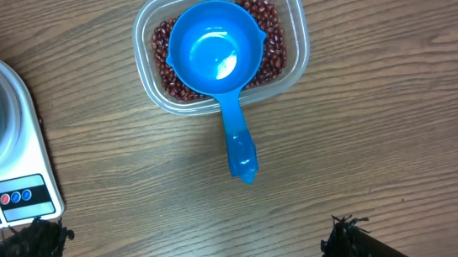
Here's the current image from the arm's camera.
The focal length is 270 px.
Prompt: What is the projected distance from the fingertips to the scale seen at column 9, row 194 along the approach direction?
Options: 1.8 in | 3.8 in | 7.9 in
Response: 7.9 in

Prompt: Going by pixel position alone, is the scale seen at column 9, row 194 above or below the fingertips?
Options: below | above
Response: above

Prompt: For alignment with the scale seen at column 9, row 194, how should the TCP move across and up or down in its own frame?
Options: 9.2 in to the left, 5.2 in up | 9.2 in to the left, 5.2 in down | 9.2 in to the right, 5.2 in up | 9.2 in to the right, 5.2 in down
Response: 9.2 in to the left, 5.2 in down

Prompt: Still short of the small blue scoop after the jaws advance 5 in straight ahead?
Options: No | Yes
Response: Yes

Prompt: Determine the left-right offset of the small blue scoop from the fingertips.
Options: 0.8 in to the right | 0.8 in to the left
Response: 0.8 in to the right

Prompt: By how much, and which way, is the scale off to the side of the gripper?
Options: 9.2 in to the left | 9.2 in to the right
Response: 9.2 in to the left

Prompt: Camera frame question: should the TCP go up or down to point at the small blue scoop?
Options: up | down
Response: up

